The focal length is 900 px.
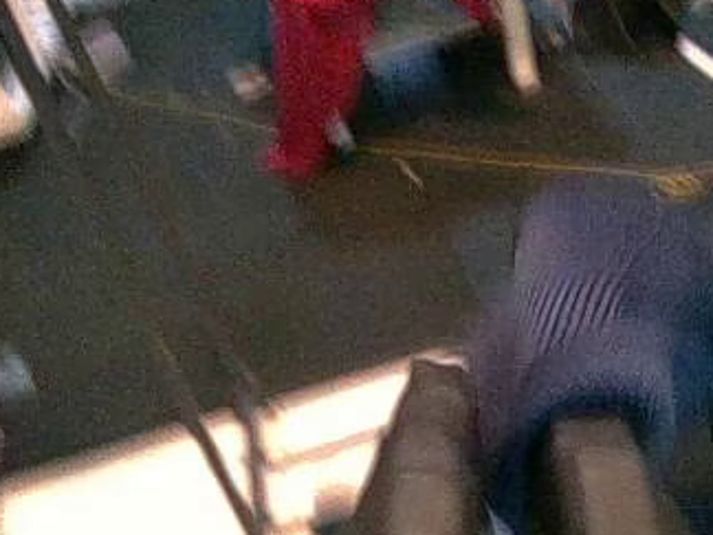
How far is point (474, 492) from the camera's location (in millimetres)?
75

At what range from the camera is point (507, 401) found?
86 mm

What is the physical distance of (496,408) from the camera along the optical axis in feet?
0.280

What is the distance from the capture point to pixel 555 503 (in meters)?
0.072

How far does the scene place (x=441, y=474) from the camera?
0.074 meters

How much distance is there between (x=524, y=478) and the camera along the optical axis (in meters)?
0.079

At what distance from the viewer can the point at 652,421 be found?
82 mm

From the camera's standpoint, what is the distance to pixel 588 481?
0.234 ft

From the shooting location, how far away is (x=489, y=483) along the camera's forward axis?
80mm
